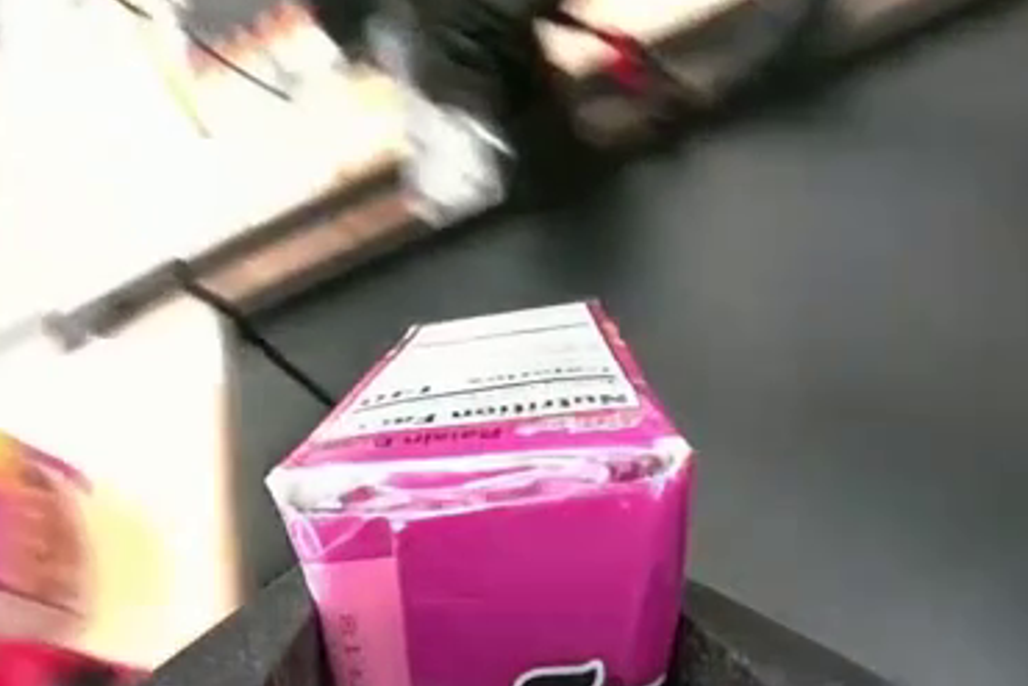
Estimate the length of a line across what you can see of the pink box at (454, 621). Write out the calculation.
Physical span ≈ 3.5 cm
Edge pixels: (321, 622), (680, 620)
Apparent span = sqrt((680 - 321)^2 + (622 - 620)^2) = 359 px
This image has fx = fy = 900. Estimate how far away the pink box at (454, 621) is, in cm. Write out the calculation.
Depth = focal length * physical span / apparent span = 900 * 3.5 / 359 = 8.8 cm
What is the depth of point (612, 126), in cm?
53.3
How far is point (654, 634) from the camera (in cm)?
8.6
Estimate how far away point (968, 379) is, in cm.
41.0
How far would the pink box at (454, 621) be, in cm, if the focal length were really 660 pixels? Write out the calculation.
Depth = focal length * physical span / apparent span = 660 * 3.5 / 359 = 6.4 cm
